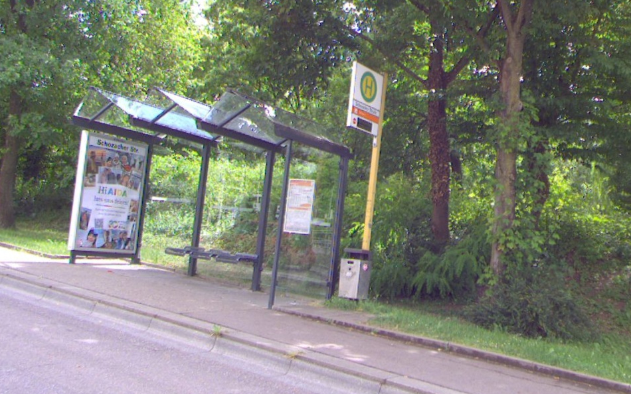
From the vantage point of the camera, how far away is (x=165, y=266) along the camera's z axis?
47.2 ft

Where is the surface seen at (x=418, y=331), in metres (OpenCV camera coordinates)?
(1.29, 1.61, 8.03)

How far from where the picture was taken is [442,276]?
38.6 feet

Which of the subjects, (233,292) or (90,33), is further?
(90,33)

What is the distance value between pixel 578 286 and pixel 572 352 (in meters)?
4.45

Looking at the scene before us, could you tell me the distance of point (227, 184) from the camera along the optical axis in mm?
19632

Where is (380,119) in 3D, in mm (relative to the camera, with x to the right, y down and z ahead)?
(1013, -1135, 9931)

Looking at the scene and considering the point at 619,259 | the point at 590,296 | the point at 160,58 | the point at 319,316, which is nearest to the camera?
the point at 319,316

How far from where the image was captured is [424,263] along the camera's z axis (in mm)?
12007

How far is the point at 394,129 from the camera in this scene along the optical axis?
46.0 feet

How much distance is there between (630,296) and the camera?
11.2 meters

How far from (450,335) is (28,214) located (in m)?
17.5

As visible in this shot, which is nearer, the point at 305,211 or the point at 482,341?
the point at 482,341

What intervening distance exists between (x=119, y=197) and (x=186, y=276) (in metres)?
1.88

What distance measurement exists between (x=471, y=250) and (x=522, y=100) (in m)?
3.57

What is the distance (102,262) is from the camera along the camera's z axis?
12490 mm

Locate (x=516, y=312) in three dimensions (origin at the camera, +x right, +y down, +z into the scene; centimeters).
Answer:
(291, 161, 916)

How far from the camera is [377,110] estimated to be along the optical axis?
9.88m

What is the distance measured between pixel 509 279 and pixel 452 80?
205 inches

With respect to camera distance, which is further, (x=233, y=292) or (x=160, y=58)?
(x=160, y=58)

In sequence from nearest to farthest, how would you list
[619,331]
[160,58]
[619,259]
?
[619,331] < [619,259] < [160,58]

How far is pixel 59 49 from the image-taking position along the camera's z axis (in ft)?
55.9

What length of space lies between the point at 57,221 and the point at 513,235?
51.5 feet
